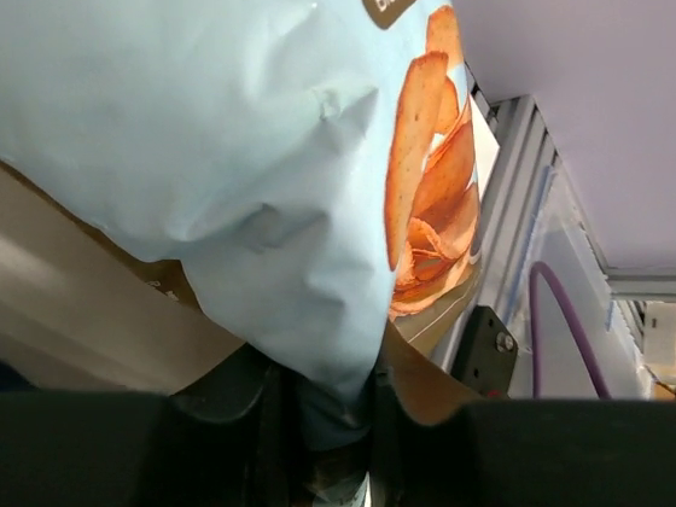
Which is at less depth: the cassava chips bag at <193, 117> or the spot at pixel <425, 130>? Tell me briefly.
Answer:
Going with the cassava chips bag at <193, 117>.
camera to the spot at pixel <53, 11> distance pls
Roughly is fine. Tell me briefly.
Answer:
Estimated at 6 cm.
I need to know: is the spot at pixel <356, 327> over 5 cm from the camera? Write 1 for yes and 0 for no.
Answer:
1
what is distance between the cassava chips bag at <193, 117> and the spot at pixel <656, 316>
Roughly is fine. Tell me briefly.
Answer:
84 cm or so.
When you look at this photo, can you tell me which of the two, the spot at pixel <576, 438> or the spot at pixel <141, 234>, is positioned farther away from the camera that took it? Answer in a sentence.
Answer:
The spot at pixel <141, 234> is the more distant one.
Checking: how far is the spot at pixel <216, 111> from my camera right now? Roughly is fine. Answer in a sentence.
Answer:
Its depth is about 7 cm.
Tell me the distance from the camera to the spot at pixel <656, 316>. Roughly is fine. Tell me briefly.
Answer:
Estimated at 73 cm.
